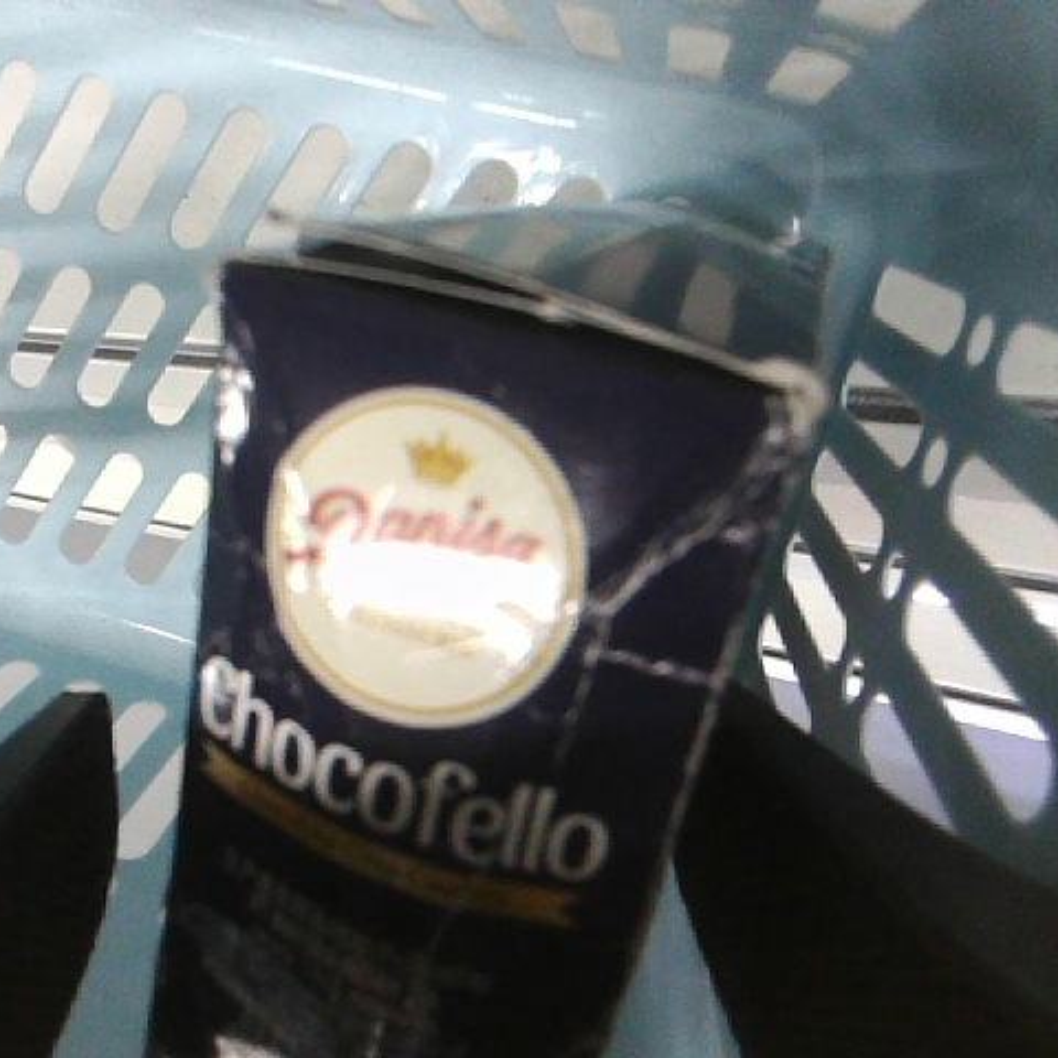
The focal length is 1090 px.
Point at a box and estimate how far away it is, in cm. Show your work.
Location: (455, 664)
Edge pixels: (204, 610), (729, 660)
Size in the image = √((729 − 204)² + (660 − 610)²) = 527 px
Real size ≈ 4.1 cm
Distance from the camera = focal length × real size / size in the image = 1090 × 4.1 / 527 = 8.5 cm
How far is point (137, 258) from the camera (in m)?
0.250
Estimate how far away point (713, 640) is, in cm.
7.8
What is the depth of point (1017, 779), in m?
0.115
